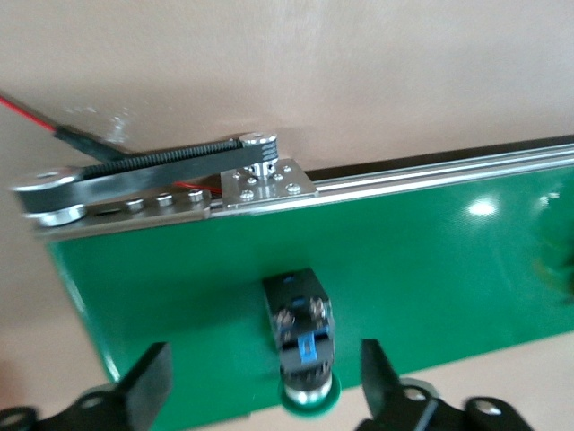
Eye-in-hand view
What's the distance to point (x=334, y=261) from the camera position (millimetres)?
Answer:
199 millimetres
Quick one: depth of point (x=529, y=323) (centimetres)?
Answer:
26 centimetres
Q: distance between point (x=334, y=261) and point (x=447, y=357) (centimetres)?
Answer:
13 centimetres
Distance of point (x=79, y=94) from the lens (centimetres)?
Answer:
20 centimetres
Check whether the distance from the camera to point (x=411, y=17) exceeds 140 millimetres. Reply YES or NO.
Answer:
YES
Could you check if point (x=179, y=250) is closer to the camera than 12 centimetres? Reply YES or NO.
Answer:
NO
